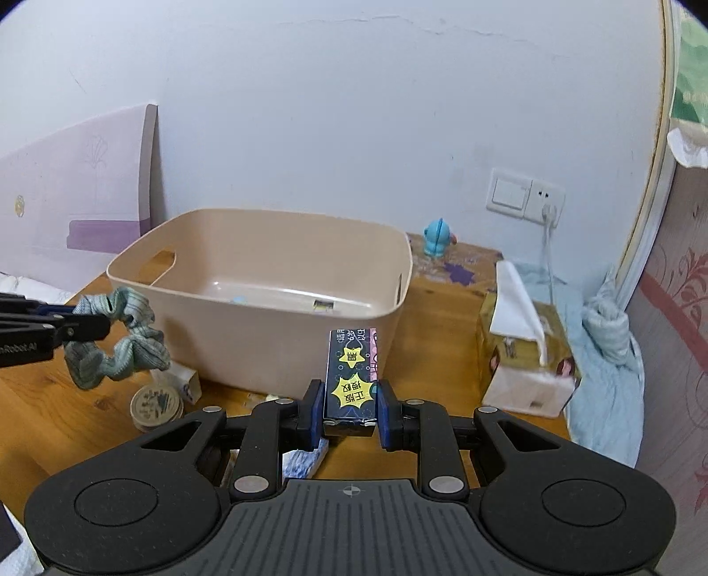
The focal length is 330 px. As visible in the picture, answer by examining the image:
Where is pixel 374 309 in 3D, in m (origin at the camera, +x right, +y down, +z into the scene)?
(0.028, -0.004, 0.426)

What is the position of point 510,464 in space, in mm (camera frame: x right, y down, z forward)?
(34, 33, 61)

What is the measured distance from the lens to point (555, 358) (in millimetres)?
283

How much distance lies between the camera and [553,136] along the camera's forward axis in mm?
507

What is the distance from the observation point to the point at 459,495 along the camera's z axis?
5.5 cm

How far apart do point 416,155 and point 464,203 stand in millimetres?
139

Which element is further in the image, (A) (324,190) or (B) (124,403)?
(A) (324,190)

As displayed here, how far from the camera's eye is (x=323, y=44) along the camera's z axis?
1.587ft

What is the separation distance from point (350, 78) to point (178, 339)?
556 millimetres

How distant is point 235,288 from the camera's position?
1.461 ft

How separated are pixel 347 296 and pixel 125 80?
807mm

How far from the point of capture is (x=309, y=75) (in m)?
0.527

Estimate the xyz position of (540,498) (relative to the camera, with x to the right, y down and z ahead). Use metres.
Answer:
(0.036, 0.035, 0.048)

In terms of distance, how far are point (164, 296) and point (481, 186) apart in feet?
1.966

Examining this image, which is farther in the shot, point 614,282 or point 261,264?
point 614,282

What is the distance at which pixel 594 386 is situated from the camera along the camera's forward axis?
42.7cm

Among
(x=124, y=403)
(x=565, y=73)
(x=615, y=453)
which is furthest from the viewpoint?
(x=565, y=73)

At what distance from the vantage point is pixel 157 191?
710 mm

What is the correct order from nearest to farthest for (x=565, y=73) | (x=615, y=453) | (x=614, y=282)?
(x=615, y=453) < (x=565, y=73) < (x=614, y=282)

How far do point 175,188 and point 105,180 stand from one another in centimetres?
20.3

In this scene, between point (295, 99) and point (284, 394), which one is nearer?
point (284, 394)

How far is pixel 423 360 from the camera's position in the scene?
0.362m

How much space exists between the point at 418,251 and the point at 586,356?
0.368 meters
